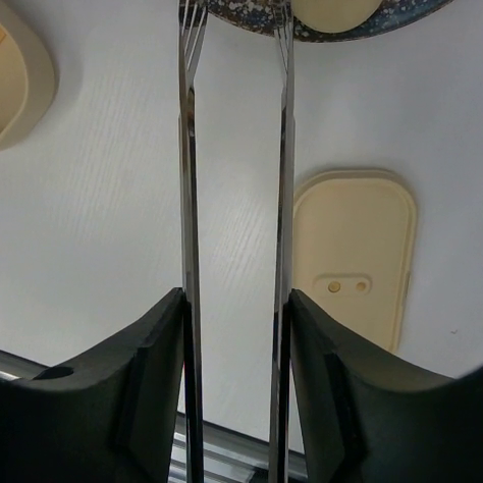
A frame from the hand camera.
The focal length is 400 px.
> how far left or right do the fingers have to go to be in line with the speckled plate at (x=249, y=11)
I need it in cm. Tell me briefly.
Looks like 0.8 cm right.
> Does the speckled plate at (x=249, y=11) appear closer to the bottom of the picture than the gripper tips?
No.
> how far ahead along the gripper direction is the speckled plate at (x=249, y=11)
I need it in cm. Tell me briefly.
18.7 cm in the pointing direction.
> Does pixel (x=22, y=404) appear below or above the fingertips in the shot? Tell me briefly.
In the shot, pixel (x=22, y=404) is below the fingertips.
